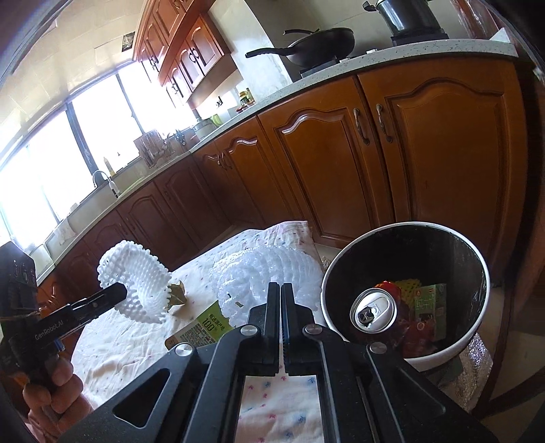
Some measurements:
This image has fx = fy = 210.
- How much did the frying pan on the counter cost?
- The photo can't tell us what the pan cost.
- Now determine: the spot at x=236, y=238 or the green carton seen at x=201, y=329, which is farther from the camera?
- The spot at x=236, y=238.
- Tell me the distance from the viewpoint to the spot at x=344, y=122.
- Approx. 501 millimeters.
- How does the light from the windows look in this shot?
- The windows are very bright and washed out, while the rest of the kitchen is still clearly visible.
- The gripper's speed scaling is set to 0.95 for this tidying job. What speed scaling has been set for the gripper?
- 0.95
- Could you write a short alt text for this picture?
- A tilted view of a kitchen with wooden cupboards, a patterned cloth and a round dark container holding a can and other items.
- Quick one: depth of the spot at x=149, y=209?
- Approx. 1192 millimeters.
